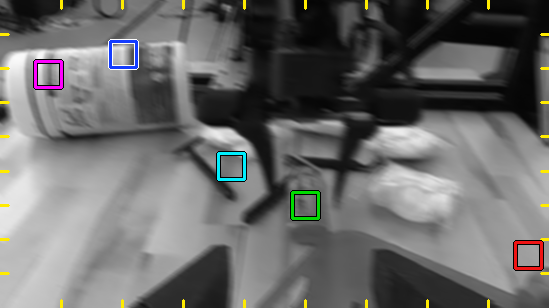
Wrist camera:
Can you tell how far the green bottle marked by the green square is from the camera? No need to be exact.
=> Roughly 400 millimetres.
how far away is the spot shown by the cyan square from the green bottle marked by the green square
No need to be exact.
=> Roughly 133 millimetres.
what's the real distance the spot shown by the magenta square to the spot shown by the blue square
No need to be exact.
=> Roughly 88 millimetres.
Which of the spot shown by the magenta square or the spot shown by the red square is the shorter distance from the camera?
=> The spot shown by the red square.
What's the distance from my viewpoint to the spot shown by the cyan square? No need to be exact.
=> Roughly 503 millimetres.
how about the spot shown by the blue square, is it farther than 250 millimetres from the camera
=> Yes.
